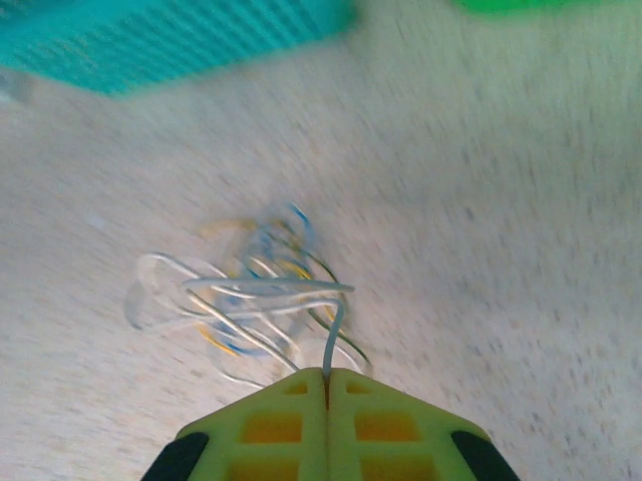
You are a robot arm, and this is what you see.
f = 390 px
Seen from the camera, of the point at (506, 427) and the point at (397, 164) the further one is the point at (397, 164).
The point at (261, 147) sits deeper in the scene than the point at (531, 457), by 3 in.
In this photo, of the point at (462, 174) and the point at (182, 311), the one closer to the camera is the point at (462, 174).
The camera sees the point at (347, 118) at a depth of 9 in.
In the real scene, the point at (261, 147) and the point at (347, 118) are separated by 2 in, point to point.
